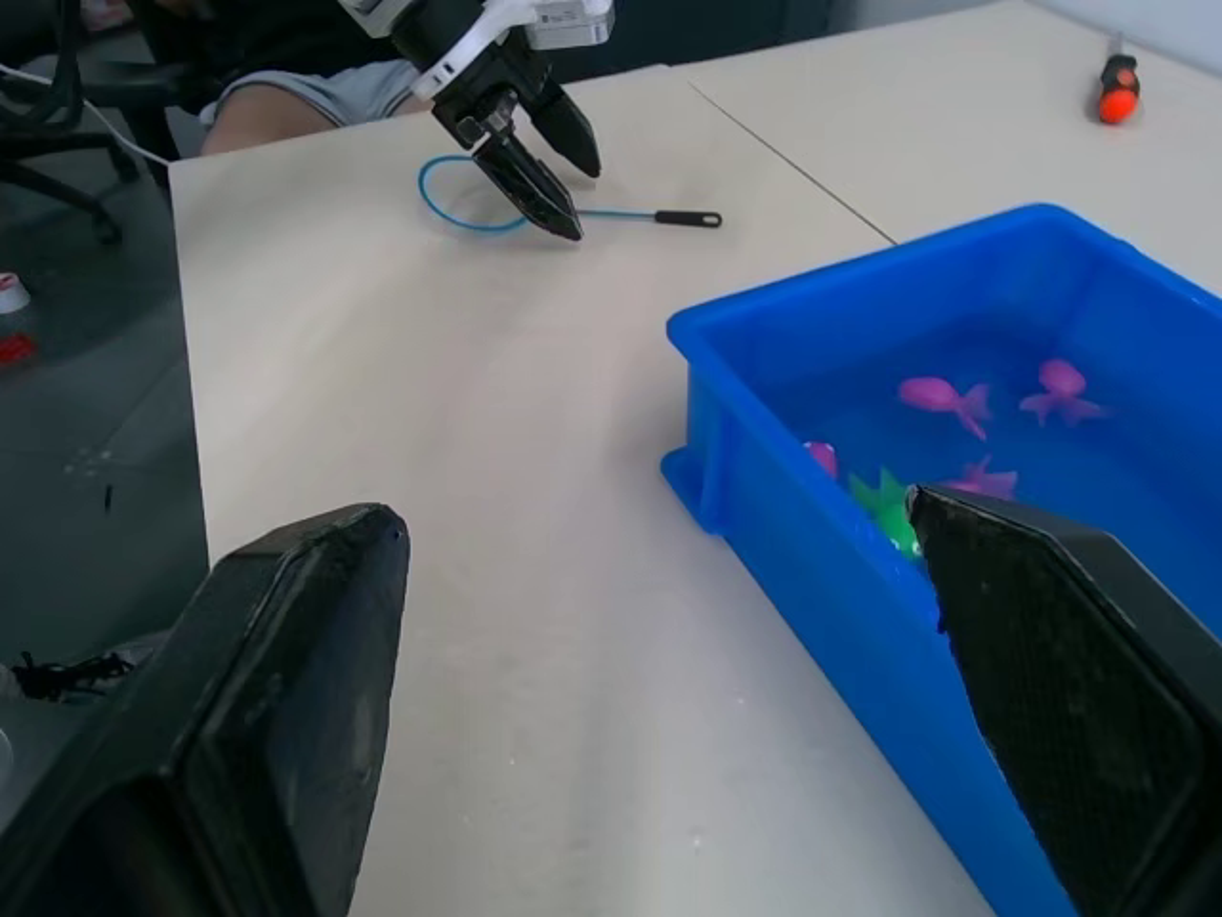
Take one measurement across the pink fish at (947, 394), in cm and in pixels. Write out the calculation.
Physical span ≈ 3.7 cm
Endpoints: (914, 378), (990, 415)
Apparent span = √((990 − 914)² + (415 − 378)²) = 85 px
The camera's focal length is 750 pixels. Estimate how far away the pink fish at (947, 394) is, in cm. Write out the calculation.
Depth = focal length × physical span ÷ apparent span = 750 × 3.7 ÷ 85 = 32.6 cm
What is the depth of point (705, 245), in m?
0.460
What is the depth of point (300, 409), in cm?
37.3
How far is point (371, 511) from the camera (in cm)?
8.9
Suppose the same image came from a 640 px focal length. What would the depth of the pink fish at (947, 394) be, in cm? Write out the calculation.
Depth = focal length × physical span ÷ apparent span = 640 × 3.7 ÷ 85 = 27.9 cm
